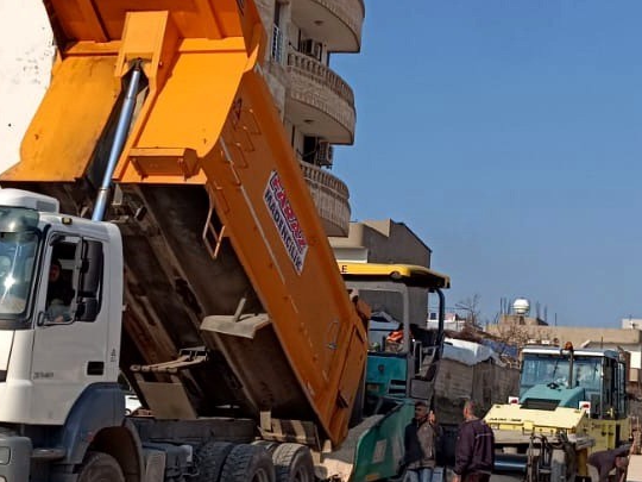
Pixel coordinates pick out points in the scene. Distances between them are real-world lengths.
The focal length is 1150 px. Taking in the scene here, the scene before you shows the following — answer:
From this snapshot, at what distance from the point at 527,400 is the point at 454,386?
1519 centimetres

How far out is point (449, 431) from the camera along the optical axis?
15.0 meters

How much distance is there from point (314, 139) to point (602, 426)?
15.6 m

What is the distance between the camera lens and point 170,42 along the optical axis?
431 inches

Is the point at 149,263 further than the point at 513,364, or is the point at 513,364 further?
the point at 513,364

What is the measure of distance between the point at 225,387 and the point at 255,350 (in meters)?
0.85

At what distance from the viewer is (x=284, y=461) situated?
40.6 ft

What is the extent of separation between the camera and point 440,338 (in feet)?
52.1

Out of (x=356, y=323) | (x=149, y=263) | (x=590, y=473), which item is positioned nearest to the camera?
(x=149, y=263)

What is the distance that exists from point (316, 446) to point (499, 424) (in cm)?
846

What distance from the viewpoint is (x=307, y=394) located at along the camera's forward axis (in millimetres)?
12556

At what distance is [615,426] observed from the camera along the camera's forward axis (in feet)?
80.3

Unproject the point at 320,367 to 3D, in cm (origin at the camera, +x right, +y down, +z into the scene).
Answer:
(-1, 140, 1277)

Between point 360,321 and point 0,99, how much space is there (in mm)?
12672

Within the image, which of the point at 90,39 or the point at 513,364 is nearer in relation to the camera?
the point at 90,39

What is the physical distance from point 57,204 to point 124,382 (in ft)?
10.8

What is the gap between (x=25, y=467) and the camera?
26.9 ft

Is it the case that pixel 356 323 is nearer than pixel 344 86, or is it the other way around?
pixel 356 323

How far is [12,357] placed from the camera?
8256 millimetres

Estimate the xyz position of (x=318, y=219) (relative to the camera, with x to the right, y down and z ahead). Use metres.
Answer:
(-0.04, -0.24, 12.98)

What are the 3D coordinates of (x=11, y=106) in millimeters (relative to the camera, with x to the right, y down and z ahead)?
(-6456, -2800, 23795)

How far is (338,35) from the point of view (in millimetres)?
36072

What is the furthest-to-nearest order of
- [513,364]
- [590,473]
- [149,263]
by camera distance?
[513,364]
[590,473]
[149,263]
